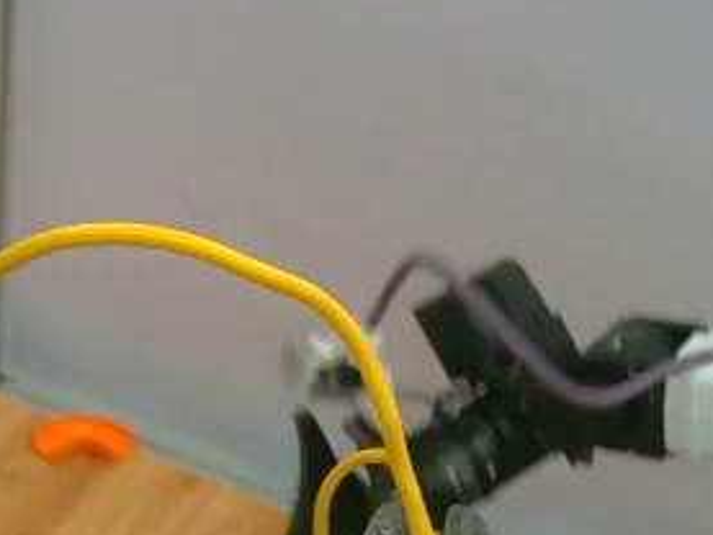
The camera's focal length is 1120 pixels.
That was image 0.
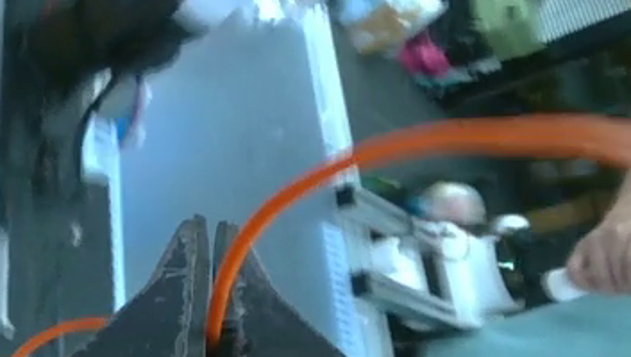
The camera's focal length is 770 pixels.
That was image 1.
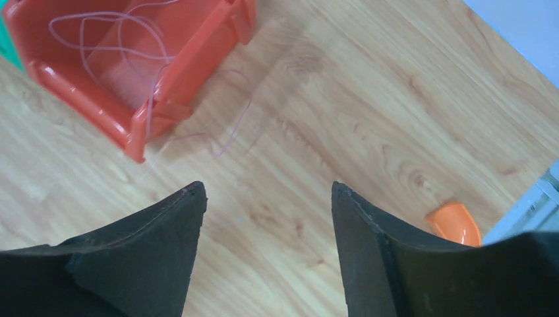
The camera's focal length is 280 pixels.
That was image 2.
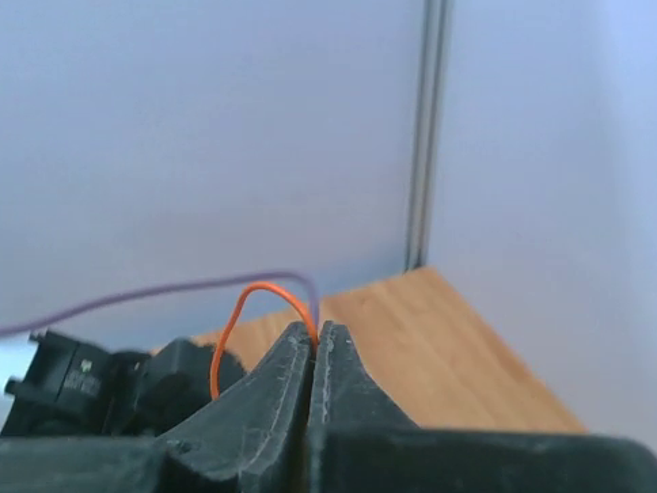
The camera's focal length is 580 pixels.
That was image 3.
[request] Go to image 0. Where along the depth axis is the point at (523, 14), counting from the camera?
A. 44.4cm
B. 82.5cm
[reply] B
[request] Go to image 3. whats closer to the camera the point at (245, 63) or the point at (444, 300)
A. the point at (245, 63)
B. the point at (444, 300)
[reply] A
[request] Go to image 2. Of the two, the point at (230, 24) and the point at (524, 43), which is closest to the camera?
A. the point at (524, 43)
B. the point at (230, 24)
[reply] B
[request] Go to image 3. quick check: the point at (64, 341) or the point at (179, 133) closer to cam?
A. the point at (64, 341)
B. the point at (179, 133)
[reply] A
